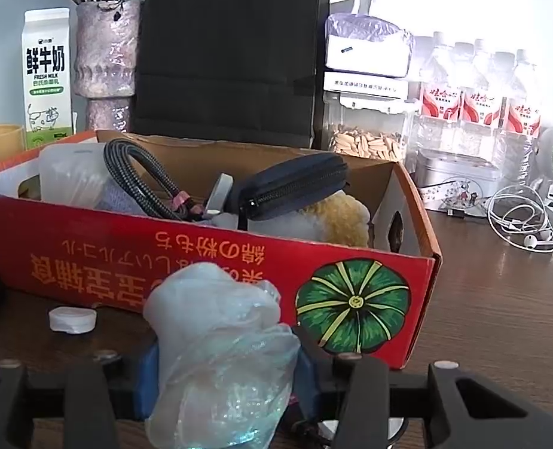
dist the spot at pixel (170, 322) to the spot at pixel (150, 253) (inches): 4.7
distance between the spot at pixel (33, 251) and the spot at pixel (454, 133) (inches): 21.2
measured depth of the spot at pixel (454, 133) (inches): 22.8
